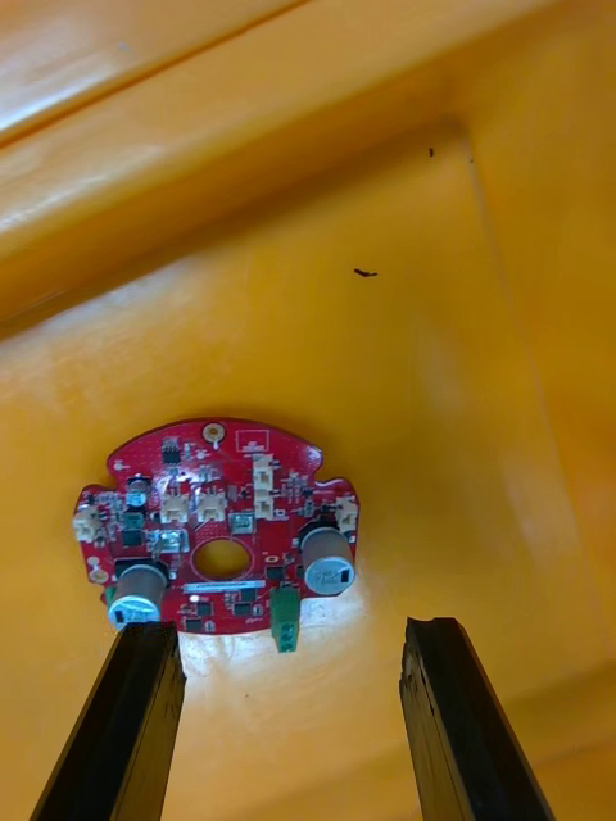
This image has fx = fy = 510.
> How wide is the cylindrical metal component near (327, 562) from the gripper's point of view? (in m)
0.015 m, roughly.
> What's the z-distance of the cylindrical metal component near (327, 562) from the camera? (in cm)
15.4 cm.
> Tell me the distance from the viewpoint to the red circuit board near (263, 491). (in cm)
The camera is 15.3 cm from the red circuit board near (263, 491).
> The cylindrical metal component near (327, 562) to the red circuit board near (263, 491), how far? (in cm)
Just about 2.9 cm.
